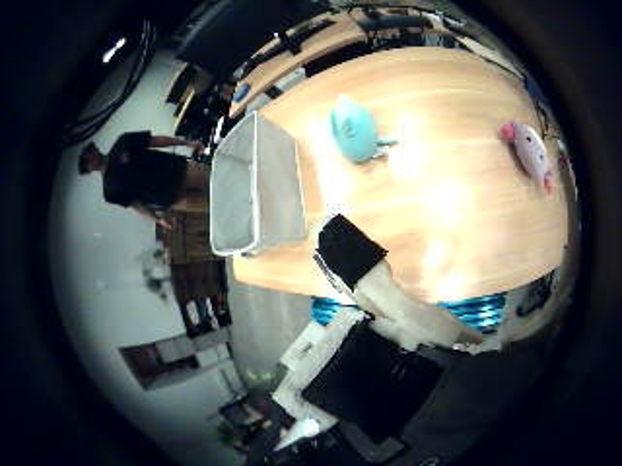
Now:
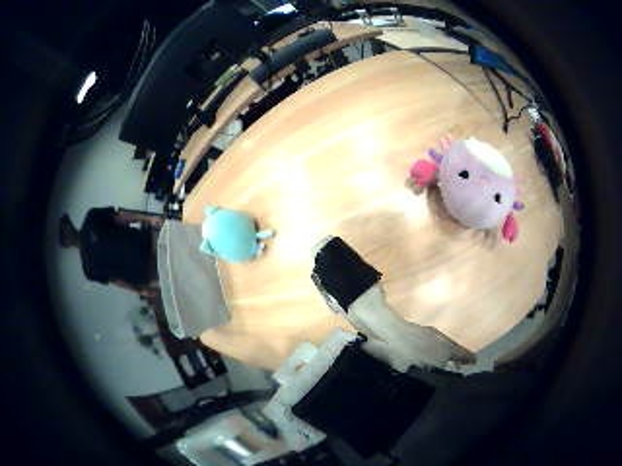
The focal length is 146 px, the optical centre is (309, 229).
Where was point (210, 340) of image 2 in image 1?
[254, 271]
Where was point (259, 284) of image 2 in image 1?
[369, 189]
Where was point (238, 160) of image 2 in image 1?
[337, 82]
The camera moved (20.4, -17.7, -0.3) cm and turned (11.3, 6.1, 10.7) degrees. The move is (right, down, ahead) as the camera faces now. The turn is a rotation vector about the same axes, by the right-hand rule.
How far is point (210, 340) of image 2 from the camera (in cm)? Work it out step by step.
Match in image 1: (254, 271)
Lens distortion: too large to triangulate
Estimated depth ≈ 45.1 cm
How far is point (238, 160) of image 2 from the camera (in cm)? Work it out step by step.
Match in image 1: (337, 82)
Lens distortion: too large to triangulate
Estimated depth ≈ 42.7 cm
